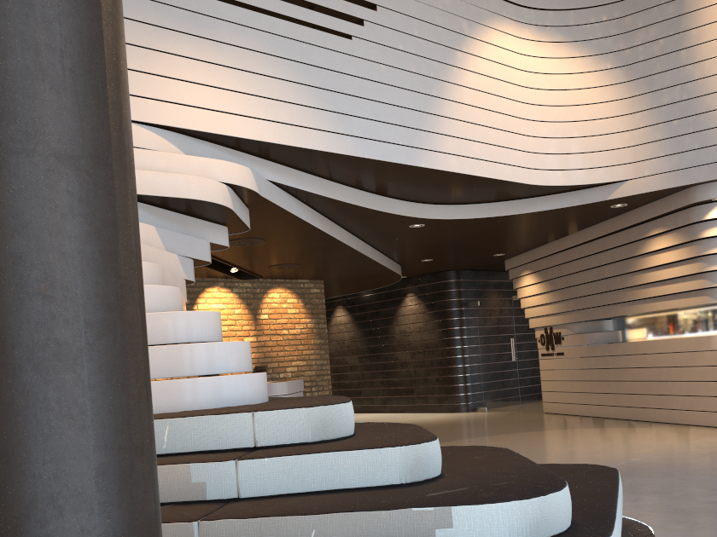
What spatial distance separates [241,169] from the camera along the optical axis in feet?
19.6

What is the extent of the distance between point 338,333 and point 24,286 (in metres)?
15.4

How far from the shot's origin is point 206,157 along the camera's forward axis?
5890mm

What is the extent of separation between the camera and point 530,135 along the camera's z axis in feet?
27.9

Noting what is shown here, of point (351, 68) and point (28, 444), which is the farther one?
point (351, 68)

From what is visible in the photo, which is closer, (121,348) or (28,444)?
(28,444)

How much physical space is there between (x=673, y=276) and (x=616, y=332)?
6.72 ft

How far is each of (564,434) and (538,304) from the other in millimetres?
3594

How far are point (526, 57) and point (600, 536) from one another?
681 centimetres

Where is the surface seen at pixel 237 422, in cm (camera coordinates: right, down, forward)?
(-54, 68, 330)

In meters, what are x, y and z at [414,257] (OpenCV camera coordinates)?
(0.90, -0.16, 12.22)

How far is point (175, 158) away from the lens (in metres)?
5.53

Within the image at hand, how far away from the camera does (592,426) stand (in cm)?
983

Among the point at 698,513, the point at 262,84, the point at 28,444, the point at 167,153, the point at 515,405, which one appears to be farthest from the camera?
the point at 515,405

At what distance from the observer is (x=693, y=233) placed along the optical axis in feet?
28.1

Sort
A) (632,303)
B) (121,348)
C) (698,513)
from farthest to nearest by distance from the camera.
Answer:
1. (632,303)
2. (698,513)
3. (121,348)

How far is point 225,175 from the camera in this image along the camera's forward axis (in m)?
5.81

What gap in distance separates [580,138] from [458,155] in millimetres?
1821

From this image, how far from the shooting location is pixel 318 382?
1236 centimetres

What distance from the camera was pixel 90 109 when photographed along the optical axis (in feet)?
4.49

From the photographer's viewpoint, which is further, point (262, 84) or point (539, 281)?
point (539, 281)

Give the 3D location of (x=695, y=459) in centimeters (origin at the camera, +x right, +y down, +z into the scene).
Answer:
(297, 168, 650)

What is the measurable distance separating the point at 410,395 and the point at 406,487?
1197 cm
